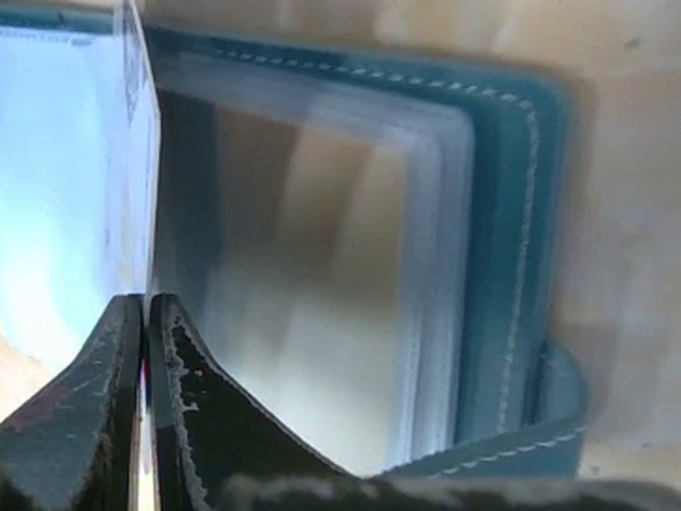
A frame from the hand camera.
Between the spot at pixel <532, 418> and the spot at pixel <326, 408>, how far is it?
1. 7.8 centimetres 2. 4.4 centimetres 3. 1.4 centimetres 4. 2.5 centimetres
2. 4.4 centimetres

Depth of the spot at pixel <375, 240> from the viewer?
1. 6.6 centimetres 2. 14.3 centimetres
2. 14.3 centimetres

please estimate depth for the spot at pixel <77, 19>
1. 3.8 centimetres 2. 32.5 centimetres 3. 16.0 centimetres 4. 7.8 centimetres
3. 16.0 centimetres

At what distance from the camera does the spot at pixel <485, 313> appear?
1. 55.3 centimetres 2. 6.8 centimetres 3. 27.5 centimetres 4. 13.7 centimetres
4. 13.7 centimetres

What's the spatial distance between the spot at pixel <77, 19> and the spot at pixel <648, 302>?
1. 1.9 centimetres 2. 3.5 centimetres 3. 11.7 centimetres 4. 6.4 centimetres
3. 11.7 centimetres

